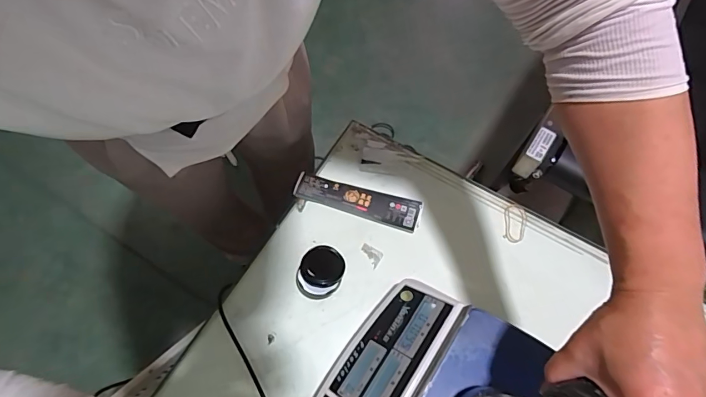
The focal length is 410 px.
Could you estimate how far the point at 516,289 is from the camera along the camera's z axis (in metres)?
0.564

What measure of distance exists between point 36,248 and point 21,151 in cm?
33.4

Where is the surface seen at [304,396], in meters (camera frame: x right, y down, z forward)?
(-0.060, 0.245, 0.505)

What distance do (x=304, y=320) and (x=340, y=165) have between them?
0.773ft

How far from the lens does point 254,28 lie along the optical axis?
0.864 ft

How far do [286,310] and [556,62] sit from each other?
0.430 m

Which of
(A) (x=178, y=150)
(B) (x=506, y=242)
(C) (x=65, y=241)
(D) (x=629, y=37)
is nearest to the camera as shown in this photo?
(D) (x=629, y=37)

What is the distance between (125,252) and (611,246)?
1.237 meters

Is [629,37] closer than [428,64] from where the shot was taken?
Yes

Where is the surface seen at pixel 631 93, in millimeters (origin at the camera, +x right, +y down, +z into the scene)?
(168, -64, 248)

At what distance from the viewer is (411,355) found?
0.444 meters

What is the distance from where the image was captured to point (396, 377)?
436 millimetres

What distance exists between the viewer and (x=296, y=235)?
23.40 inches

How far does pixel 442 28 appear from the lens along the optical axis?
5.090 ft

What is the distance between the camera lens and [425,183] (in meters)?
0.626

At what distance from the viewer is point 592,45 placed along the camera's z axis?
0.817 ft

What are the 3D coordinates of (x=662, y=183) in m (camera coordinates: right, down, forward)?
(0.188, -0.009, 0.249)

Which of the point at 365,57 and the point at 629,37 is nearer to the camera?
the point at 629,37

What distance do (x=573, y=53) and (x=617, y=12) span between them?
0.102ft

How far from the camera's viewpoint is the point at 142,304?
1086mm

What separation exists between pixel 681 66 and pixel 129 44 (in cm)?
32.3

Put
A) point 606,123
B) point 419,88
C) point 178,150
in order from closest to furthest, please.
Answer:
point 606,123 → point 178,150 → point 419,88
